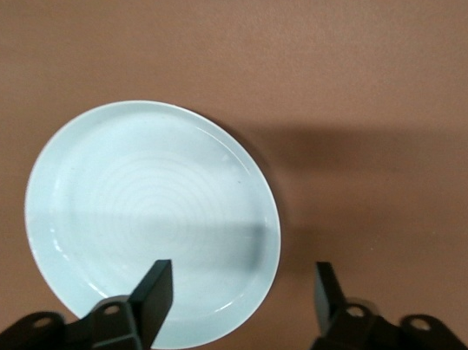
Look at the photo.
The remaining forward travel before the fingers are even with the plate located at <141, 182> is 82 mm.
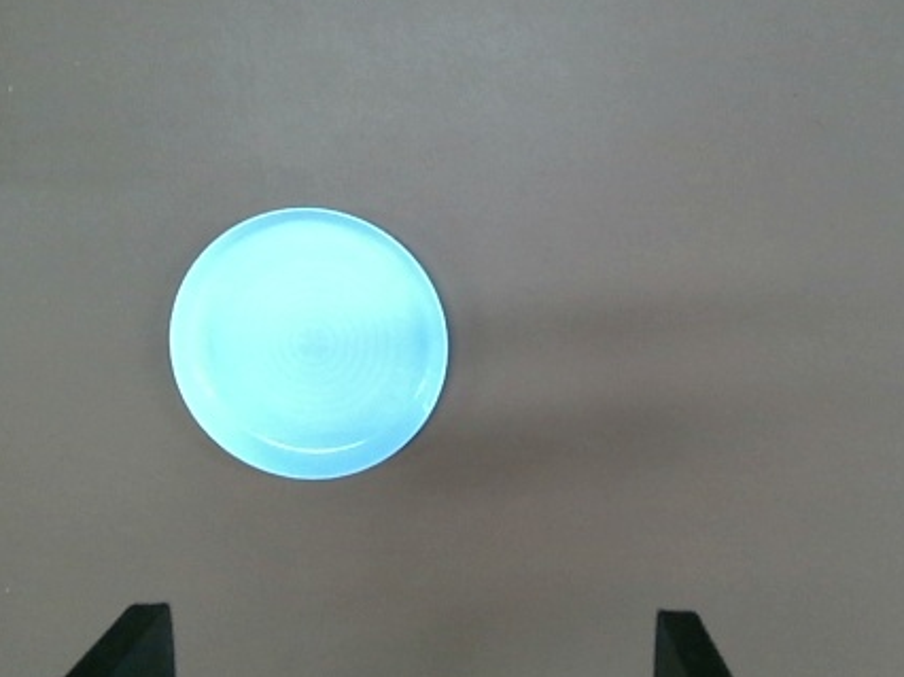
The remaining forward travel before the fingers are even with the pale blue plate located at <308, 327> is 400 mm.
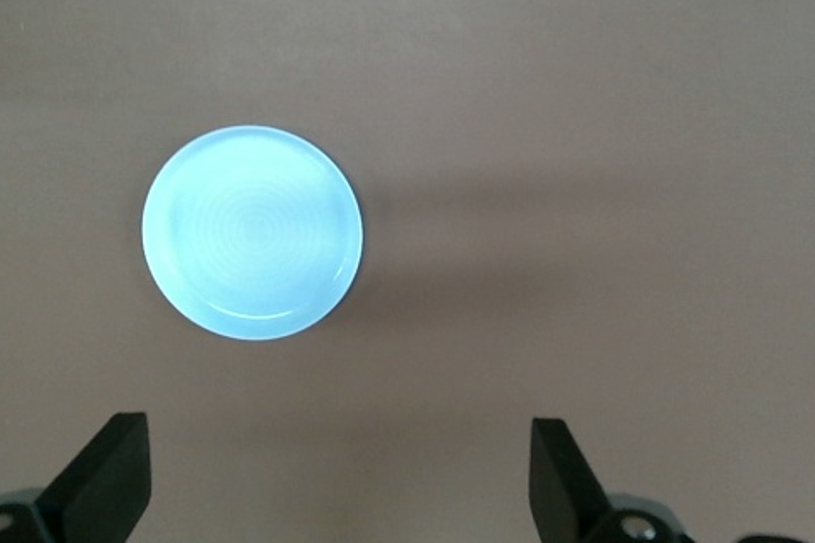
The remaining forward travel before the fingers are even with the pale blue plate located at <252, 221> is 397 mm.
